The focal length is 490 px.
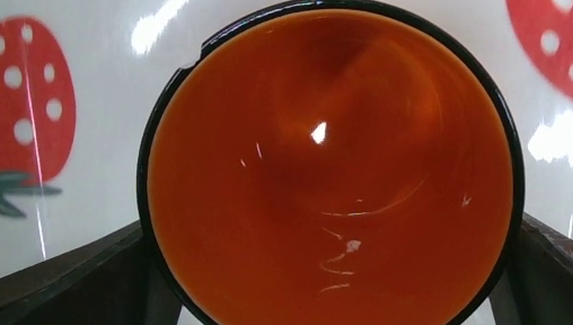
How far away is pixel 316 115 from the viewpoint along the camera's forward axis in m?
0.17

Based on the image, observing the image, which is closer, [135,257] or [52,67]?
[135,257]

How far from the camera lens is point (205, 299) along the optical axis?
0.375ft

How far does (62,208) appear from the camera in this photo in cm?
22.1

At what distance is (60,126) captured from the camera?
0.21 meters

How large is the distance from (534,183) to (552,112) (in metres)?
0.03

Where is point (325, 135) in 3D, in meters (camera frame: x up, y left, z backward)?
(0.009, -0.014, -0.169)

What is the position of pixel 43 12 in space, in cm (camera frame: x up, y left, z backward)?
(5.8, 9.2, -19.8)

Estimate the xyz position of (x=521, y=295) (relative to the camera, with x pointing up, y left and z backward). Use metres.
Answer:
(-0.031, -0.055, -0.108)

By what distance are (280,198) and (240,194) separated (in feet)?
0.06

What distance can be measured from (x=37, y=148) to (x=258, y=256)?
12.5 centimetres

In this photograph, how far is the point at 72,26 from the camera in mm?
198

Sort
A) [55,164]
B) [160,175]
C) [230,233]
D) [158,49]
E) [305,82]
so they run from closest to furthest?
[160,175] → [230,233] → [305,82] → [158,49] → [55,164]

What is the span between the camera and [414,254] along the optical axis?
0.434ft

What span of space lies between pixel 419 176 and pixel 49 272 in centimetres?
10.5

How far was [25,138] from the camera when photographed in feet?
0.70

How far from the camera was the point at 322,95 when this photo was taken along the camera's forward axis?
0.17 m

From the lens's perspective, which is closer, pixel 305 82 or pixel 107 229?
pixel 305 82

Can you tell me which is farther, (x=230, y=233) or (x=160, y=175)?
(x=230, y=233)

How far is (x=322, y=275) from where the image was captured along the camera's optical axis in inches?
5.36

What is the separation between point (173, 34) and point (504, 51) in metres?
0.13

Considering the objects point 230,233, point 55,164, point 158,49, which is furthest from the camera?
point 55,164

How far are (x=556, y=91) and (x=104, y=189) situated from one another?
187 millimetres
